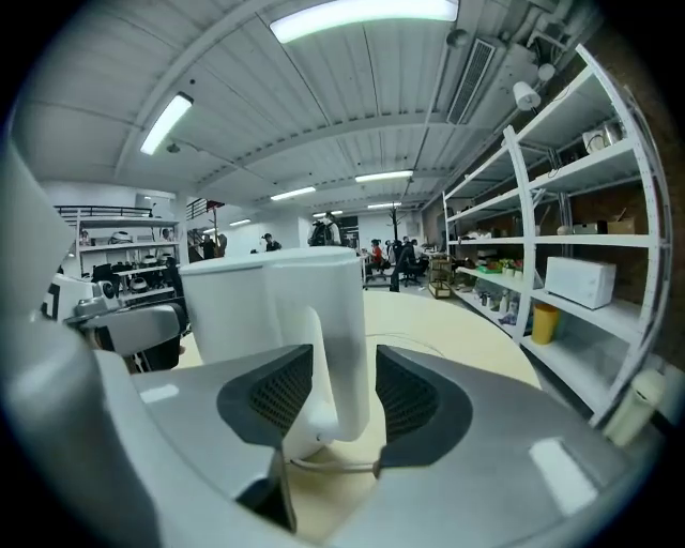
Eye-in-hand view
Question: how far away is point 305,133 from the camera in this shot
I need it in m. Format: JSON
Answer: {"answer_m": 2.07}

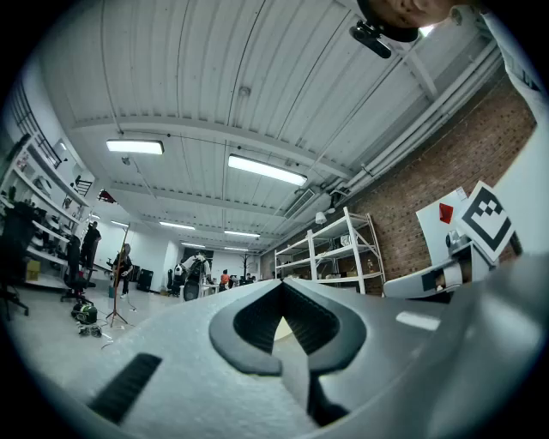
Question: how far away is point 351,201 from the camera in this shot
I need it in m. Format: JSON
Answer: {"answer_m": 2.50}

